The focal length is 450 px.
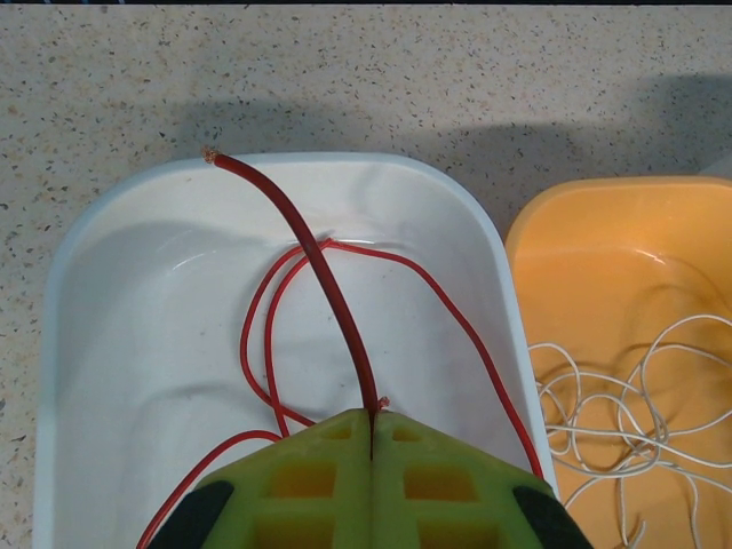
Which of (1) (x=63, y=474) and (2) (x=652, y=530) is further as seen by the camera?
(2) (x=652, y=530)

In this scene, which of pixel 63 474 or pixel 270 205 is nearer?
pixel 63 474

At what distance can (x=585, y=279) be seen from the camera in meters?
0.25

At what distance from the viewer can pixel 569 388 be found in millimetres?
235

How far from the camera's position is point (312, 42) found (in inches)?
10.40

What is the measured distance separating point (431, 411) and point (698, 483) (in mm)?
154

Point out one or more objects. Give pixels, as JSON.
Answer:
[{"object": "red cable", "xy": [331, 286]}]

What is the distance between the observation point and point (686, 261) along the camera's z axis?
0.25 metres

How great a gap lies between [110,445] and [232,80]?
19.2 centimetres

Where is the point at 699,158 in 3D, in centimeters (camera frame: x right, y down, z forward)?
(23.2, -8.0, 30.6)

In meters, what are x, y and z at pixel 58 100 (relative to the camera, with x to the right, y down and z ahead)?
(-0.156, -0.088, 0.224)

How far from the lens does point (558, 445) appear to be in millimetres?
225

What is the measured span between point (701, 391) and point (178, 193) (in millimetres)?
289

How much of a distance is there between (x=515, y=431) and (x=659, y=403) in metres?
0.13

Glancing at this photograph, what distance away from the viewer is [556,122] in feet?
0.94

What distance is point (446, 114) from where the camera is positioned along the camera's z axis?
27.1 cm

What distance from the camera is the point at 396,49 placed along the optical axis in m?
0.28

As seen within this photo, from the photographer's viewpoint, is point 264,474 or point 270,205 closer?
point 264,474
